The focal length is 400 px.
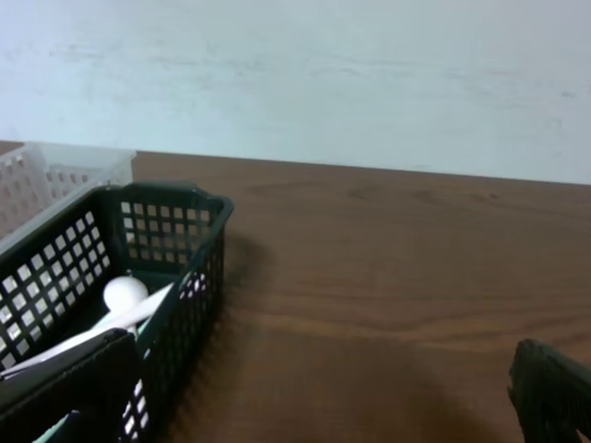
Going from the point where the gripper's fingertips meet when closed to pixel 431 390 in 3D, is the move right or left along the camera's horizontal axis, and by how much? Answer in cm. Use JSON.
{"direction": "right", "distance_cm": 9.2}

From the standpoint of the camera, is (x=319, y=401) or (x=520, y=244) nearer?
(x=319, y=401)

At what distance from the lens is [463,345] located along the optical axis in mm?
314

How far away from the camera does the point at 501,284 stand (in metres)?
0.38

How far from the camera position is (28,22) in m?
0.57

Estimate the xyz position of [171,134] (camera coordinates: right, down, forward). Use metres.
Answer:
(-0.187, -0.132, 0.619)

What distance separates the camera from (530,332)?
32.5 centimetres

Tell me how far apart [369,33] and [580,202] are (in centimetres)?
36.7

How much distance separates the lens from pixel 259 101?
0.57 meters

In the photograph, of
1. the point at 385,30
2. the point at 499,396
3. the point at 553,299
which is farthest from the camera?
the point at 385,30

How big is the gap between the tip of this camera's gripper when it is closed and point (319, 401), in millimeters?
202

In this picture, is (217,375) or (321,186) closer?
(217,375)

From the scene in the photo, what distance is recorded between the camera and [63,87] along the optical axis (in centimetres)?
60.9

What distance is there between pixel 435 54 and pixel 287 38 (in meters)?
0.19

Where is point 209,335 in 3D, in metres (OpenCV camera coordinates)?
(-0.068, 0.092, 0.327)

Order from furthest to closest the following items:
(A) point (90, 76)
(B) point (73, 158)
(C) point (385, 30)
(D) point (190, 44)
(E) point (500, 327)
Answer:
(A) point (90, 76) → (D) point (190, 44) → (C) point (385, 30) → (B) point (73, 158) → (E) point (500, 327)

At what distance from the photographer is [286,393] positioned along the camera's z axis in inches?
11.08

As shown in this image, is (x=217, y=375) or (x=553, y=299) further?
(x=553, y=299)

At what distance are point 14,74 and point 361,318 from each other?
0.62 metres

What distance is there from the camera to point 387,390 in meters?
0.28

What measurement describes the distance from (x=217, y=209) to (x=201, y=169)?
27.6 centimetres

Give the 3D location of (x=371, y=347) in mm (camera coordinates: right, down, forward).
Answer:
(61, 100, 315)

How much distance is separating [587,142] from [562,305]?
302mm

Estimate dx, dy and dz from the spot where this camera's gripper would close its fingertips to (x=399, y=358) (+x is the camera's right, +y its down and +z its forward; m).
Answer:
(0.075, 0.072, 0.210)

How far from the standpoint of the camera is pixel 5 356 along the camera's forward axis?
0.27 meters

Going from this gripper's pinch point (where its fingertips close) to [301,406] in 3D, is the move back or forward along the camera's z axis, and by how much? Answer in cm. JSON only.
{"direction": "forward", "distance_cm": 17.7}

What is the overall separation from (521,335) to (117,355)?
33.3 centimetres
